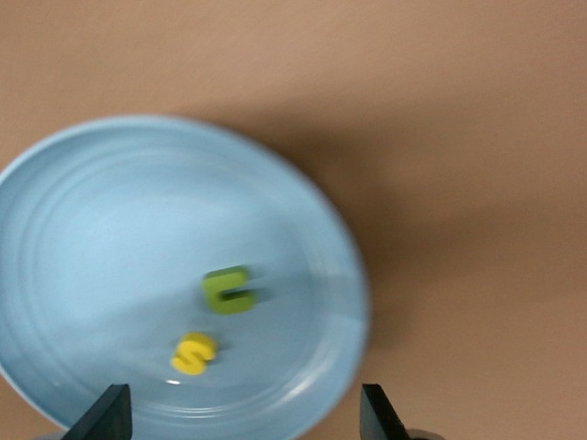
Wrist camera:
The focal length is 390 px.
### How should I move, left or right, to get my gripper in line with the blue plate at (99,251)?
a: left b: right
a

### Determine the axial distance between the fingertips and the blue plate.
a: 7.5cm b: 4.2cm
b

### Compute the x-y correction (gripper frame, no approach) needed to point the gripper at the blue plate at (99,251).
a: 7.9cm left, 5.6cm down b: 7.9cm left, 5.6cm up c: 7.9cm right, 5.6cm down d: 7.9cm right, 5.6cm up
b

